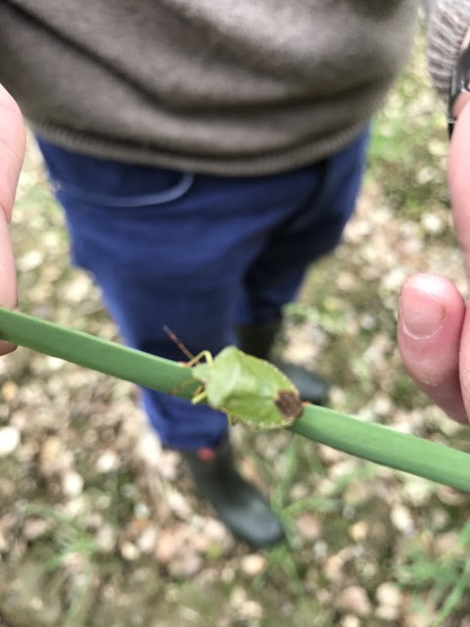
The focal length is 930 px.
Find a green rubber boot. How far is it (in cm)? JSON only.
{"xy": [233, 496], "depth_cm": 179.3}
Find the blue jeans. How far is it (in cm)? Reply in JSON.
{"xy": [197, 255], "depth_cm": 122.4}
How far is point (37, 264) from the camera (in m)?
2.278
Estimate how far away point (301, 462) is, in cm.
190.0
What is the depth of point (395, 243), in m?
2.376
